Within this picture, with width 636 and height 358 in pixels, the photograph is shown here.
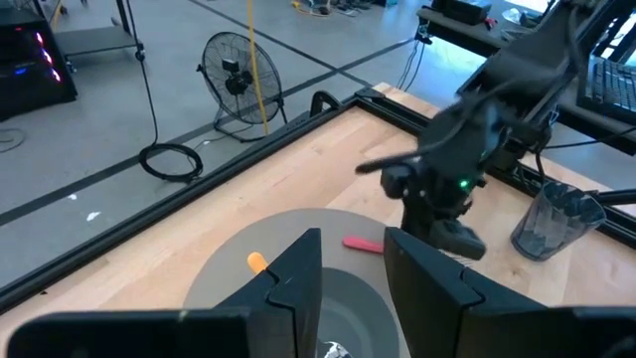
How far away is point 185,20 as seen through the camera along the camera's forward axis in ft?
11.208

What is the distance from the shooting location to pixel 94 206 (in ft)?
5.022

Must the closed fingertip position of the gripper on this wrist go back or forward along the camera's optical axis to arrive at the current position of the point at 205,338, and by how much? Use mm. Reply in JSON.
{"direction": "back", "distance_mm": 74}

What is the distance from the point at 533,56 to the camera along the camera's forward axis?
1.099 ft

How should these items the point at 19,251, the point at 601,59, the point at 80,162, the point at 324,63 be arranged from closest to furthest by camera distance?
the point at 601,59 → the point at 19,251 → the point at 80,162 → the point at 324,63

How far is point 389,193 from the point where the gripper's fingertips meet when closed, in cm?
27.9

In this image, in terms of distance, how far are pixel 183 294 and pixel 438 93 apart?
2.791 metres

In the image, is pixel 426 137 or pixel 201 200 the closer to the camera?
pixel 426 137

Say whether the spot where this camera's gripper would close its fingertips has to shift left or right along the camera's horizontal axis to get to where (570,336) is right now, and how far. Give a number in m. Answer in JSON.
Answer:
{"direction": "right", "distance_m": 0.018}

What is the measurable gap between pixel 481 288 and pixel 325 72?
10.344 feet

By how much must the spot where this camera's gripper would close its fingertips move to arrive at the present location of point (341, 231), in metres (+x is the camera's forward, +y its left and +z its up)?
(0.418, -0.024, -0.060)

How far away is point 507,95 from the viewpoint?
0.334 meters

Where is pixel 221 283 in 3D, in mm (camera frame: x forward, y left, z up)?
(432, 134, -136)

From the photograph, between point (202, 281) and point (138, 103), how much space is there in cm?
217.3

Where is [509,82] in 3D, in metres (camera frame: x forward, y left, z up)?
(0.330, -0.195, 0.104)

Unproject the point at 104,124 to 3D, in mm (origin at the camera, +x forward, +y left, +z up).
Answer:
(1981, 1339, 358)

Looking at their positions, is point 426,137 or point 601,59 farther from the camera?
point 601,59

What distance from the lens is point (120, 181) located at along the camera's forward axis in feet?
5.449

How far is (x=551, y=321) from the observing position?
3.8cm

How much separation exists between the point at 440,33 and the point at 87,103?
220.1 cm

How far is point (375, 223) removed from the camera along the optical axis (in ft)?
1.803

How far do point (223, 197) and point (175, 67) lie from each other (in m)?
2.536

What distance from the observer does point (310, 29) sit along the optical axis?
3835 millimetres

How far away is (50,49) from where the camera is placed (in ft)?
6.372

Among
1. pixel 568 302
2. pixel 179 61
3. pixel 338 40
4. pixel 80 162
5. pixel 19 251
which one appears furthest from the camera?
pixel 338 40

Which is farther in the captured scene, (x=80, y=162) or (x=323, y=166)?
(x=80, y=162)

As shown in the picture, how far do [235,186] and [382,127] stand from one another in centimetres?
38.9
